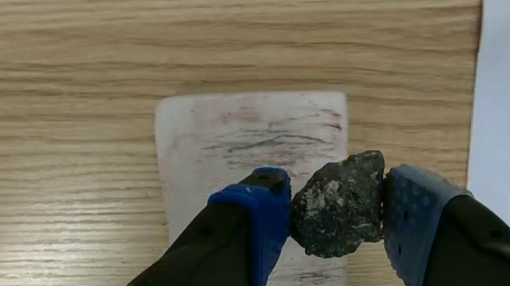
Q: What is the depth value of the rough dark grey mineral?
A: ~5 inches
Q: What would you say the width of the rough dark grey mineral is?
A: ~1 inch
